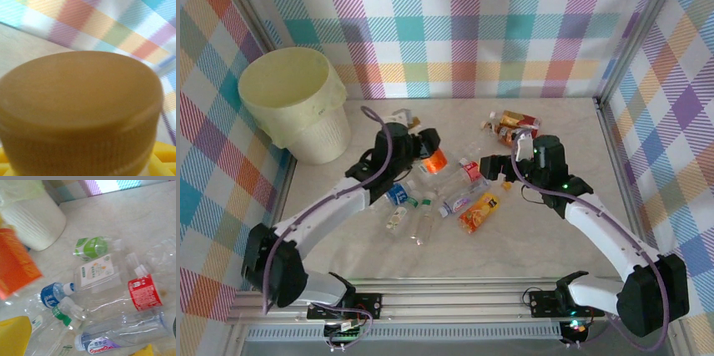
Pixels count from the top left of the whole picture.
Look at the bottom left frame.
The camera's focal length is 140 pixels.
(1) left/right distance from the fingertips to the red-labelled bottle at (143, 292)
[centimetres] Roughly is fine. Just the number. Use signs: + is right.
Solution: +7
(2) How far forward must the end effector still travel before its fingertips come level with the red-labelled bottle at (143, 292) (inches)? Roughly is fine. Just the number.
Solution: 6
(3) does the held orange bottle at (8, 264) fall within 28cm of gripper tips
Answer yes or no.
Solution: yes
